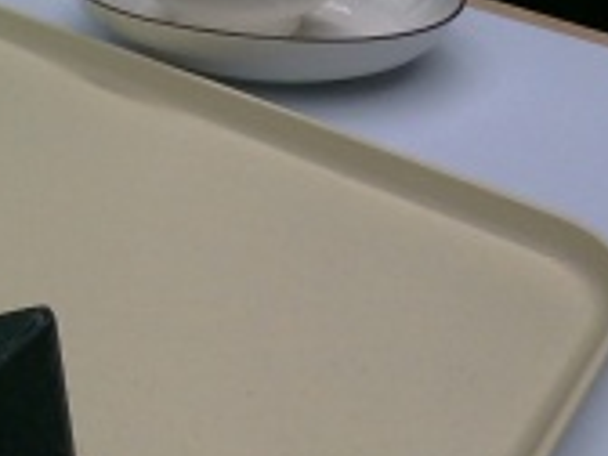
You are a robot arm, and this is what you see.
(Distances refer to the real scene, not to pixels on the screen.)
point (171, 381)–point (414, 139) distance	15.8 cm.
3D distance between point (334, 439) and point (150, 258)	8.4 cm.
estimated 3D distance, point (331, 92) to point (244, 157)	7.4 cm.
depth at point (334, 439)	17.4 cm.
